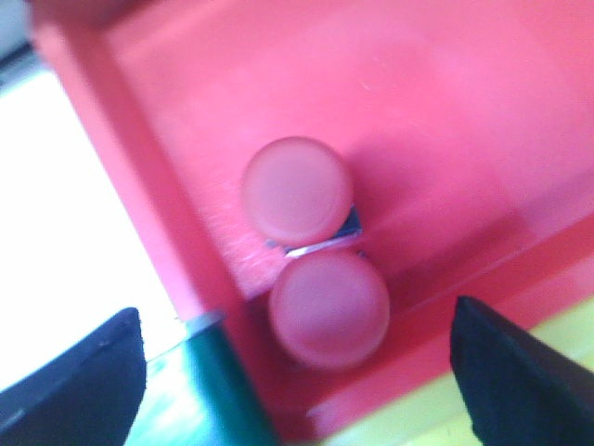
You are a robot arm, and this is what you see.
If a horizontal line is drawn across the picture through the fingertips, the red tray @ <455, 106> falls above it.
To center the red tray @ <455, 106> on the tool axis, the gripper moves 0.07 m to the right and 0.04 m up.
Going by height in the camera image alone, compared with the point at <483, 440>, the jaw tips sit higher.
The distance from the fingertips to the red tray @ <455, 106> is 0.16 m.
